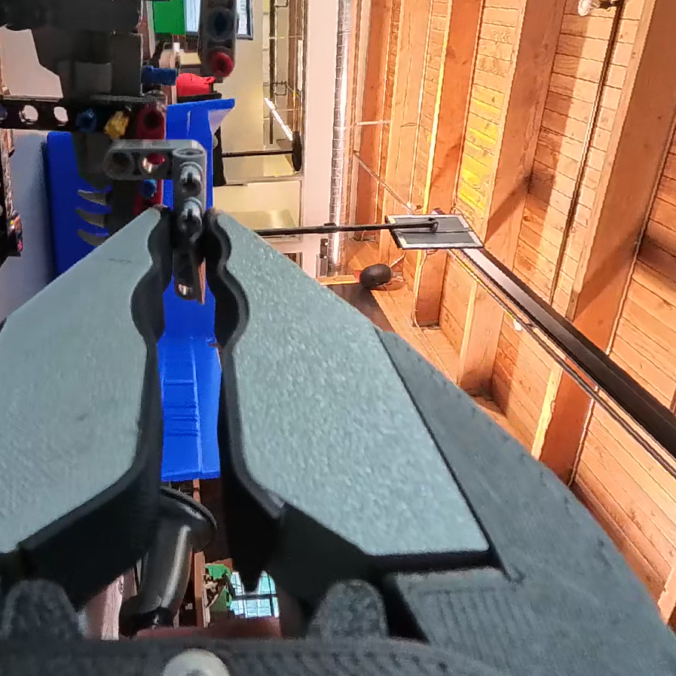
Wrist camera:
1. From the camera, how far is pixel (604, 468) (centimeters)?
470.2 cm
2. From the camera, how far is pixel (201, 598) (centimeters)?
288.2 cm
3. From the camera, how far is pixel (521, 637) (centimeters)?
6.7 cm
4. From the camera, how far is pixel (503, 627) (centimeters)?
6.7 cm
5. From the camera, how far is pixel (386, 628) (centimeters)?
6.5 cm
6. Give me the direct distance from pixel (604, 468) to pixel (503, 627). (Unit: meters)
4.964 m
